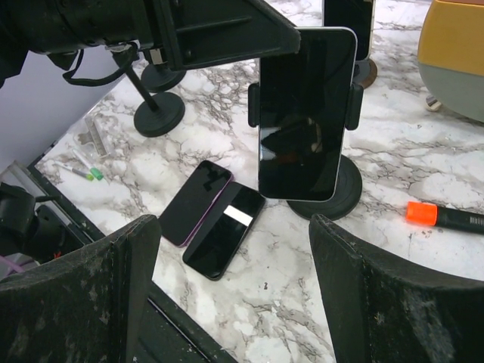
(1) Which side should I shove the phone stand @ <345, 200> from, left or right, so it slides out of the frame across the closer side edge? Answer in JSON.
Solution: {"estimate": "left"}
(2) Coming at the dark phone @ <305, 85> from the side opposite the gripper: is that from the right or left in the image? Answer in JSON.
Solution: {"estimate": "right"}
(3) If a hook dragged the phone stand @ <345, 200> horizontally until it lined up with the picture's centre, would it move left or right? Answer in JSON.
Solution: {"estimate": "left"}
